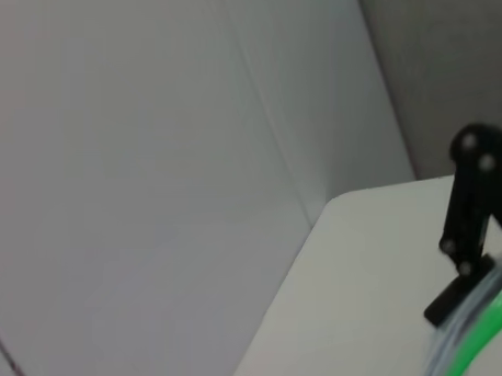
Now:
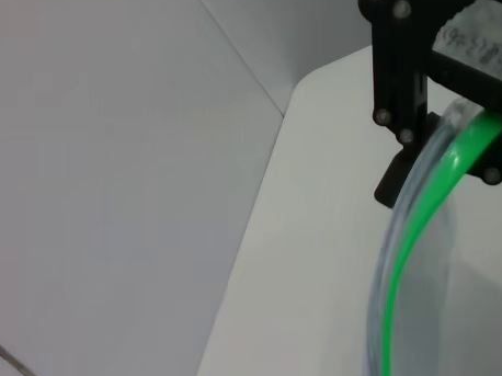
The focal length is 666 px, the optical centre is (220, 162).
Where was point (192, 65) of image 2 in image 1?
[243, 158]
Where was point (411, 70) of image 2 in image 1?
[483, 214]
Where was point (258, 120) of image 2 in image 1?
[288, 224]
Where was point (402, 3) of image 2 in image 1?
[488, 157]
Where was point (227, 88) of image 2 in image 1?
[268, 187]
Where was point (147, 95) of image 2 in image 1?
[198, 176]
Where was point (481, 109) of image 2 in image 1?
out of view
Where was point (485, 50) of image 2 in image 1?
out of view
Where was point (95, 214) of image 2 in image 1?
[128, 271]
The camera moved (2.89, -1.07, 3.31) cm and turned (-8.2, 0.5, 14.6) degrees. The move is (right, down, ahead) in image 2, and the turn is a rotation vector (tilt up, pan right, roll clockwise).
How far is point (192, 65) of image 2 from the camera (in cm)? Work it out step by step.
In image 1: (243, 158)
Lens distortion: small
Without the rotation = (243, 158) rotated by (8.2, -0.5, -14.6) degrees = (224, 58)
Disparity in x = 224 - 192 = 32 px
Pixels from centre = 224 - 220 = 4 px
Depth = (focal length * move right - pixels from centre * move ahead) / disparity = (666 * 2.89 - 4 * 3.31) / 32 = (1924.74 - 13.24) / 32 = 1911.5 / 32 = 59.7 cm
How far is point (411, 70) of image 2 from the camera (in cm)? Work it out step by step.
In image 1: (483, 214)
Lens distortion: small
Without the rotation = (483, 214) rotated by (8.2, -0.5, -14.6) degrees = (470, 52)
Disparity in x = 470 - 411 = 59 px
Pixels from centre = 470 - 220 = 250 px
Depth = (focal length * move right - pixels from centre * move ahead) / disparity = (666 * 2.89 - 250 * 3.31) / 59 = (1924.74 - 827.5) / 59 = 1097.24 / 59 = 18.6 cm
